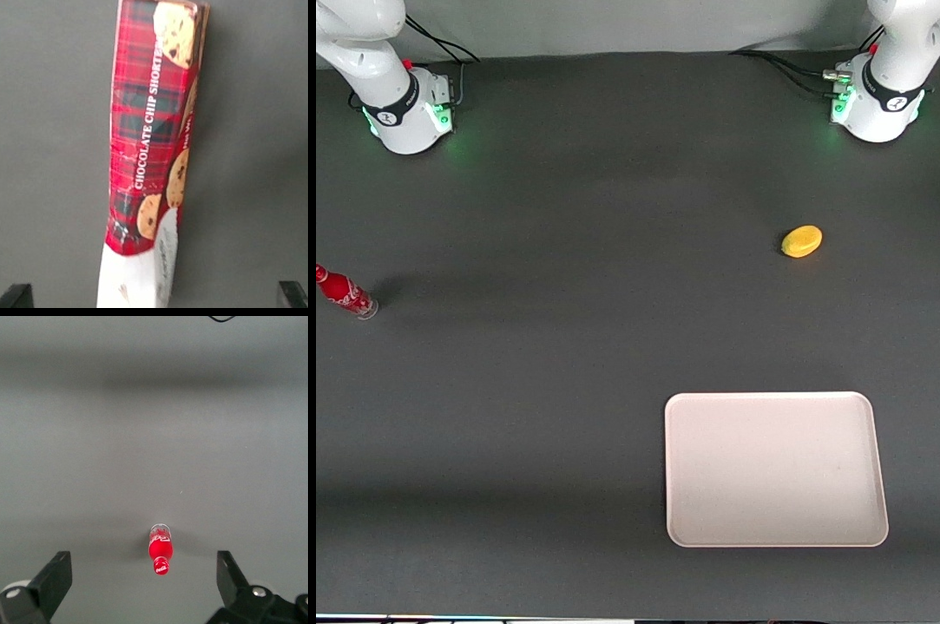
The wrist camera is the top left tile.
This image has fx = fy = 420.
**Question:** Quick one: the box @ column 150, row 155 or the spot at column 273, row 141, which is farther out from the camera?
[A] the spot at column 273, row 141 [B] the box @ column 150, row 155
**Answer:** A

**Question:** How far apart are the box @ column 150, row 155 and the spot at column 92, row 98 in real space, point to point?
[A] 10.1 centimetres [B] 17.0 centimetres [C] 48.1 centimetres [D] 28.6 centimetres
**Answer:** A

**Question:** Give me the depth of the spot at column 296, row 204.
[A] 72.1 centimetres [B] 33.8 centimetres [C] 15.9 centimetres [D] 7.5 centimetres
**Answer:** B

